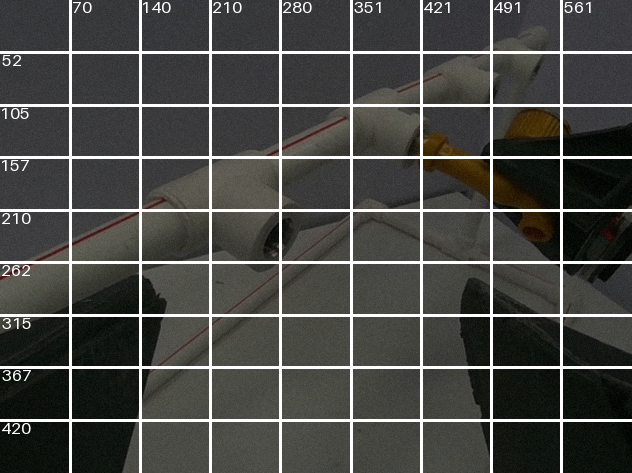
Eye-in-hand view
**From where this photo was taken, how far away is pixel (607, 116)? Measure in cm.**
Roughly 80.9 centimeters.

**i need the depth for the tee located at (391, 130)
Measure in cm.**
The camera is 32.6 centimeters from the tee located at (391, 130).

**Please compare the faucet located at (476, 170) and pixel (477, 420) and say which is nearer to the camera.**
The faucet located at (476, 170), it seems.

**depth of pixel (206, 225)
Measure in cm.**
23.5 centimeters from the camera.

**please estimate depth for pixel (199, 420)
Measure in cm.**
Around 56.6 centimeters.

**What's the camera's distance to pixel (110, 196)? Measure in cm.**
Roughly 68.2 centimeters.

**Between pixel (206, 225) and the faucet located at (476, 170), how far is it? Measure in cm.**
About 17.6 centimeters.

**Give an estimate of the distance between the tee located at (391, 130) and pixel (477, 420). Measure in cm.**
I get 43.3 centimeters.

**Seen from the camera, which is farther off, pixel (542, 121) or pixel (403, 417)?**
Pixel (403, 417), I'd say.

